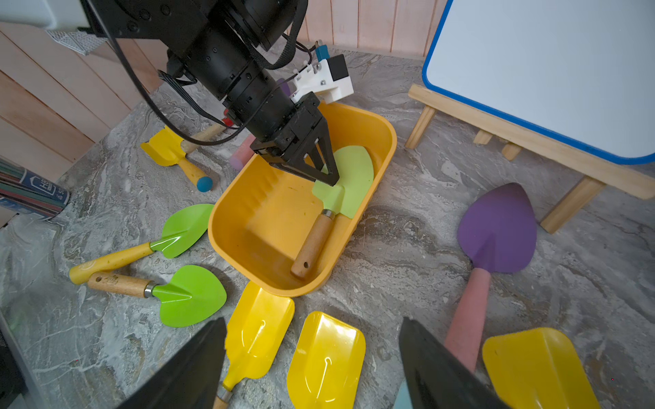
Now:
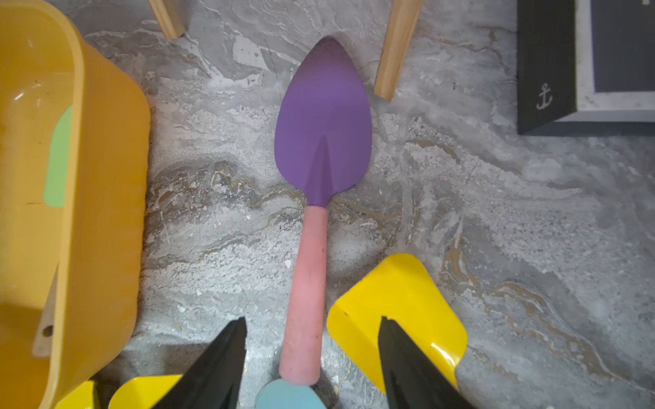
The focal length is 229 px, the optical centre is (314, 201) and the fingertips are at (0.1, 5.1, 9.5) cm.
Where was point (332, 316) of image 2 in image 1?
[485, 347]
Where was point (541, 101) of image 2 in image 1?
out of view
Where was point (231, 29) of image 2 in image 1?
[444, 156]
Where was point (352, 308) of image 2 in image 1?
[502, 352]
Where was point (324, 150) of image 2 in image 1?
[493, 242]
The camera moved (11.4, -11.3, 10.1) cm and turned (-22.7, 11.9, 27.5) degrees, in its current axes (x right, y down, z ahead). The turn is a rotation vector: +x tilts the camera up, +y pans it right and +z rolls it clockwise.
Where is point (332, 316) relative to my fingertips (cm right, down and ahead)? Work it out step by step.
In image 1: (485, 347)
Lens distortion: small
With the camera's turn undone = (485, 347) rotated by (22.7, -11.9, -27.5) degrees = (429, 171)
Parallax in y = 171 - 316 = -145 px
Pixels from centre = 171 - 201 = -30 px
Depth = (focal length * move down - pixels from centre * move ahead) / parallax = (229 * (-11.3) - (-30) * 10.1) / (-145) = (-2587.7 - (-303)) / (-145) = -2284.7 / (-145) = 15.8 cm
Right of the camera ≈ 1.2 cm
Down from the camera ≈ 7.4 cm
Offset = (right, down, depth) - fingertips = (1.2, 7.4, 15.8) - (0.1, 5.1, 9.5) = (1.1, 2.3, 6.3) cm
Between the fingers? no
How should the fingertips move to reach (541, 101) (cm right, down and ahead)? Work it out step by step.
In image 1: out of view, so can't triangulate
Depth ≈ 14.4 cm
Right of the camera ≈ 14.3 cm
Down from the camera ≈ -5.9 cm
Offset = (right, down, depth) - fingertips = (14.3, -5.9, 14.4) - (0.1, 5.1, 9.5) = (14.2, -11.0, 4.9) cm
Between the fingers? no
